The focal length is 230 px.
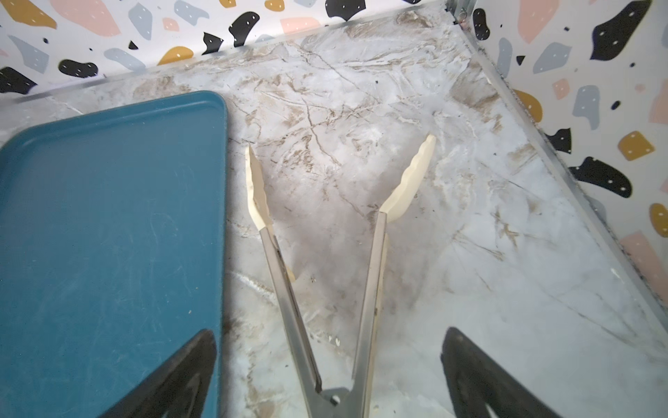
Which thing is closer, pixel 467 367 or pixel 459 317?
pixel 467 367

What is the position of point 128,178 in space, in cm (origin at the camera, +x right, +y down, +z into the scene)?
(-20.6, -2.8, 24.1)

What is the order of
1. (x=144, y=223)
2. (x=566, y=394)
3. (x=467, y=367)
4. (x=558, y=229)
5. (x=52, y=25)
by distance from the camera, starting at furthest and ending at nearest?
(x=52, y=25) → (x=144, y=223) → (x=558, y=229) → (x=566, y=394) → (x=467, y=367)

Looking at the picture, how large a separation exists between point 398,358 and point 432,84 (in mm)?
257

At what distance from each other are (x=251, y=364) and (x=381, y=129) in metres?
0.23

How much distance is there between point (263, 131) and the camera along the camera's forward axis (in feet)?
0.85

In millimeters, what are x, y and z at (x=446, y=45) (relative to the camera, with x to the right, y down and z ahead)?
(143, -183, 284)

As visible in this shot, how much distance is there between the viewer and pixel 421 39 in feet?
0.96

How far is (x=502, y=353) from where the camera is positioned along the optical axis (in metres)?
0.16

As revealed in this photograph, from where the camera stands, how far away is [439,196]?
0.683ft

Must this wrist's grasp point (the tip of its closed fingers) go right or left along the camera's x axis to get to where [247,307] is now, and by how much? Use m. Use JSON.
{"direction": "left", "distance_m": 0.063}

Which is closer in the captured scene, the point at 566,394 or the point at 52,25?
the point at 566,394

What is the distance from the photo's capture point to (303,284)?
0.622 feet

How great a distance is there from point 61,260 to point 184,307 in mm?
133

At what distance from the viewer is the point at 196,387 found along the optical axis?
0.08 metres

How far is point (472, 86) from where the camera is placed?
0.26m

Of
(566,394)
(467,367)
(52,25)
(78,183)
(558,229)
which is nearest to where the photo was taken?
(467,367)

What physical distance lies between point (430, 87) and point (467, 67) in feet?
0.17

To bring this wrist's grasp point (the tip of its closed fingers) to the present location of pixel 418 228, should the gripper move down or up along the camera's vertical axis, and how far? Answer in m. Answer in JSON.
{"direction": "up", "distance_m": 0.034}

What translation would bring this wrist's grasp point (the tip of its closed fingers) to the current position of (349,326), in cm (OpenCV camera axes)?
(1.7, 3.3, 8.0)

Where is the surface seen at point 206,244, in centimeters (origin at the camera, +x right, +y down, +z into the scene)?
(-10.7, 3.1, 20.5)

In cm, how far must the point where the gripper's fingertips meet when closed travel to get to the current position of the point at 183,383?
4.9

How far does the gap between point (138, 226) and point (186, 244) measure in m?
0.05

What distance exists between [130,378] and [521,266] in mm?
300

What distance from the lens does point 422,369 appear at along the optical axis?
16.0 cm

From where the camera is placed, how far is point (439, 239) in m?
0.19
